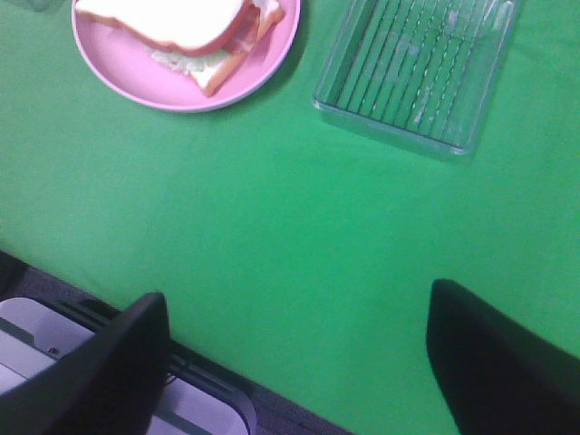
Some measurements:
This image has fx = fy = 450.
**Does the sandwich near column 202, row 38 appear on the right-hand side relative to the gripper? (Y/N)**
N

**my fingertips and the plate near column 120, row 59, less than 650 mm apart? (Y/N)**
Y

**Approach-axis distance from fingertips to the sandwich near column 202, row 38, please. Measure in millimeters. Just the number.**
303

